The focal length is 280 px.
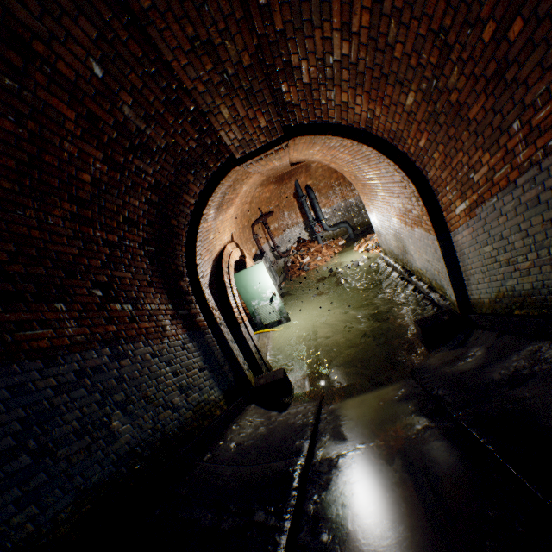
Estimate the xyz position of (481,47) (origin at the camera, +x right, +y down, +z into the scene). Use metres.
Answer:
(1.71, -1.90, 2.30)

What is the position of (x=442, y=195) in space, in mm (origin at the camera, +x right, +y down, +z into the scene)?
(2518, -1217, 4164)

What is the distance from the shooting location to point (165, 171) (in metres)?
3.68

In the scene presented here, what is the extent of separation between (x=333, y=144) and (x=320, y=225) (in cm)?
804

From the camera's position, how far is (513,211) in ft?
9.79

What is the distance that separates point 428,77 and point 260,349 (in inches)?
223

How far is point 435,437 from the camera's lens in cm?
281

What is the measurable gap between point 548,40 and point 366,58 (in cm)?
156

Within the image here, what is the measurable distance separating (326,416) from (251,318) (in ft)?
15.2

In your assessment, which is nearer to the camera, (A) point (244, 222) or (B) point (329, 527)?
(B) point (329, 527)

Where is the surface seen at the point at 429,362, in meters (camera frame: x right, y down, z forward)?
(2.67, 1.50, 4.78)

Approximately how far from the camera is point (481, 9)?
2.09 metres

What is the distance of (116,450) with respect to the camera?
2.64 metres

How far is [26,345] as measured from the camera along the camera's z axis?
7.39ft

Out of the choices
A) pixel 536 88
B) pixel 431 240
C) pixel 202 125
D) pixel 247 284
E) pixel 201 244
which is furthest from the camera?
pixel 247 284

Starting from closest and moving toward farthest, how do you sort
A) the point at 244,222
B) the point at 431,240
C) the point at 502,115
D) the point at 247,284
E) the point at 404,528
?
the point at 404,528, the point at 502,115, the point at 431,240, the point at 247,284, the point at 244,222

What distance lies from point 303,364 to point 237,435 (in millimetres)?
3086

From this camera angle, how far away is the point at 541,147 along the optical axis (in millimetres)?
2352

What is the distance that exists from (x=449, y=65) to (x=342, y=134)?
5.53 ft

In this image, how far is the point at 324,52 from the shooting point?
9.75 ft

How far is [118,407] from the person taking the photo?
2.85m

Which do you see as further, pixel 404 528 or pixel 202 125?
pixel 202 125

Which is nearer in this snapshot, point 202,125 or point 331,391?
point 202,125
